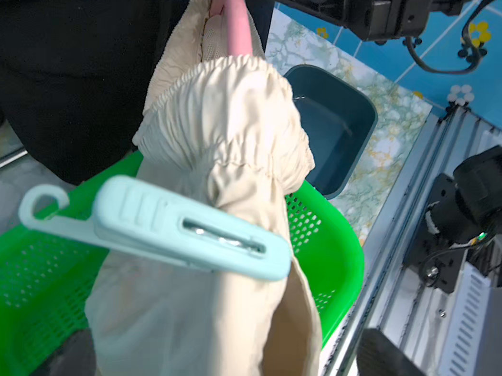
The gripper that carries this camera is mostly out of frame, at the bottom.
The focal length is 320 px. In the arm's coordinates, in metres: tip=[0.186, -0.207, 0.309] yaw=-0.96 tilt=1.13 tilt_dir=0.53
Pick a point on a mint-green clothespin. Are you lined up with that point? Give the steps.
Mint-green clothespin: pixel (167, 228)
Where the gripper would land if lowered straight down: (219, 345)
Error right in the picture ≈ -0.018 m
Error up in the picture ≈ 0.021 m
Picture right, in the arm's axes = (cos(yaw), sin(yaw)) = (cos(-0.96), sin(-0.96)) = (0.574, -0.819)
Picture up, in the arm's axes = (-sin(yaw), cos(yaw)) = (0.819, 0.574)
Move = error right × picture right + error up × picture up = -0.018 × (0.574, -0.819) + 0.021 × (0.819, 0.574) = (0.007, 0.027) m
Goal = tip + move = (0.186, -0.207) + (0.007, 0.027) = (0.193, -0.180) m
Distance to move = √(0.007² + 0.027²) = 0.028 m
Lined up (within 0.02 m)? 0.028 ≥ 0.02, so no
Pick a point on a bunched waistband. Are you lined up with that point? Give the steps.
Bunched waistband: pixel (222, 133)
Where the gripper would land if lowered straight down: (219, 345)
Error right in the picture ≈ -0.003 m
Error up in the picture ≈ 0.057 m
Picture right, in the arm's axes = (cos(yaw), sin(yaw)) = (cos(-0.96), sin(-0.96)) = (0.574, -0.819)
Picture up, in the arm's axes = (-sin(yaw), cos(yaw)) = (0.819, 0.574)
Move = error right × picture right + error up × picture up = -0.003 × (0.574, -0.819) + 0.057 × (0.819, 0.574) = (0.045, 0.035) m
Goal = tip + move = (0.186, -0.207) + (0.045, 0.035) = (0.231, -0.172) m
Distance to move = √(0.045² + 0.035²) = 0.057 m
Lined up (within 0.02 m)? 0.057 ≥ 0.02, so no
